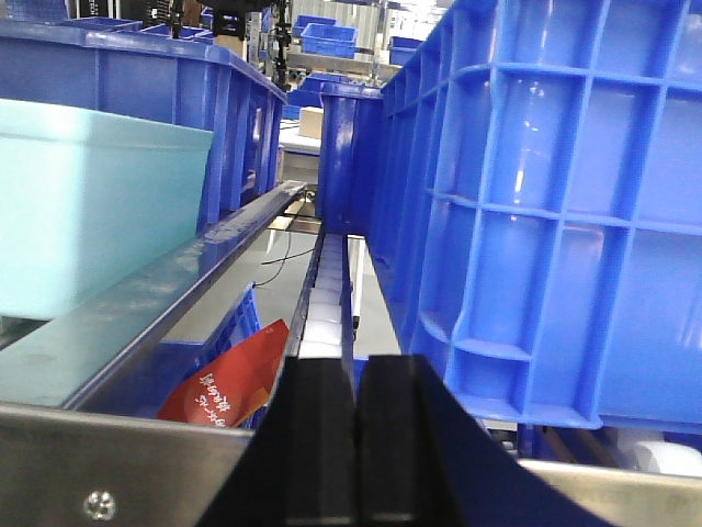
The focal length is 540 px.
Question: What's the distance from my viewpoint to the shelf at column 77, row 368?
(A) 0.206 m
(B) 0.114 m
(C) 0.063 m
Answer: (A)

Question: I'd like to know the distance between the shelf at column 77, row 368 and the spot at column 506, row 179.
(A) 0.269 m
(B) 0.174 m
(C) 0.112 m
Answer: (B)

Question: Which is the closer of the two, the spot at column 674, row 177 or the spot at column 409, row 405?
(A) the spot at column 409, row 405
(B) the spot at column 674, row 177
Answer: (A)

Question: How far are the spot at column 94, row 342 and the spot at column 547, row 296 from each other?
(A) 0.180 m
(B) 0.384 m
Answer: (A)

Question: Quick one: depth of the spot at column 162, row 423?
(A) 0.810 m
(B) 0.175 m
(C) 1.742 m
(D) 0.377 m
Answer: (B)

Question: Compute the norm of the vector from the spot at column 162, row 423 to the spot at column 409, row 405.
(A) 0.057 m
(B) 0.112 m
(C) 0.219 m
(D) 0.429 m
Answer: (B)

